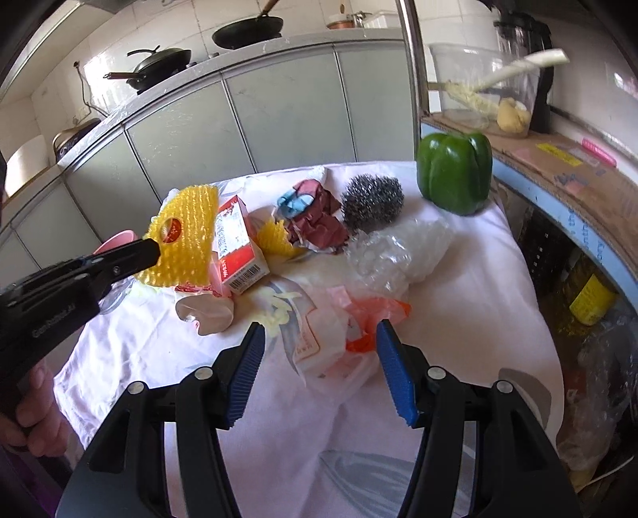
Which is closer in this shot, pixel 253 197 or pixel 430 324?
pixel 430 324

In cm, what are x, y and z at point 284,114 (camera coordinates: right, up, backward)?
(-12.4, 51.3, -73.3)

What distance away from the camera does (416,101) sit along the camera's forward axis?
38.3 cm

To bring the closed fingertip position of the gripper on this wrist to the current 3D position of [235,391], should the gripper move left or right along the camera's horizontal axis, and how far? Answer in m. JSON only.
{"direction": "left", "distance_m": 0.031}

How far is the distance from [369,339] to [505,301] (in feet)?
0.377

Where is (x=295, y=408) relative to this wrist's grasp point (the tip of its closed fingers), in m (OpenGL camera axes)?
(-0.017, -0.057, -0.009)

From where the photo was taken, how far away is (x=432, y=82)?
0.352 meters

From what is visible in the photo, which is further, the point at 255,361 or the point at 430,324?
the point at 430,324

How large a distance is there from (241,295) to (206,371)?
14.7cm

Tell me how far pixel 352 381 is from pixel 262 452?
7.6 centimetres

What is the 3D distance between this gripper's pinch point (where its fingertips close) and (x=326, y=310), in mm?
14

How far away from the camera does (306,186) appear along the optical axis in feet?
0.653

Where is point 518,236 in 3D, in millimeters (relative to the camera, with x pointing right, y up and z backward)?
(528, 72, -493)

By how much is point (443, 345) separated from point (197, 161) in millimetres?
895

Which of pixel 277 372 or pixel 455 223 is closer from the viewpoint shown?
pixel 277 372

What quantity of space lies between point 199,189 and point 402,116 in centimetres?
97.0

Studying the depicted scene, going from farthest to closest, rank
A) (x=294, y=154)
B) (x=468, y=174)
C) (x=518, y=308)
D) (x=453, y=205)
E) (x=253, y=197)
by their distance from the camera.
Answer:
(x=294, y=154) → (x=253, y=197) → (x=453, y=205) → (x=468, y=174) → (x=518, y=308)

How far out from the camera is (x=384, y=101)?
781 mm

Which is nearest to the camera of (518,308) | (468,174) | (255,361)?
(255,361)

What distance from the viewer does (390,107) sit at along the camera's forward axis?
802 millimetres

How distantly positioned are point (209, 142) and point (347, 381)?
85.5 centimetres

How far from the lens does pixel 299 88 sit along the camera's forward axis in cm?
68.1

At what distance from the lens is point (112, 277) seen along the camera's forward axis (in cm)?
10.2

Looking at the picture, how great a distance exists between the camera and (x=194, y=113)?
0.627m

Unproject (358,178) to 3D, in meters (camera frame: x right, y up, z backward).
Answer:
(0.039, 0.086, -0.239)

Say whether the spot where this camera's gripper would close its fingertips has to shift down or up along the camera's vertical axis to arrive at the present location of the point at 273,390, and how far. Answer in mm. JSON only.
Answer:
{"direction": "down", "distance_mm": 51}

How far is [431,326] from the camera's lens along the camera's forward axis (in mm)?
157
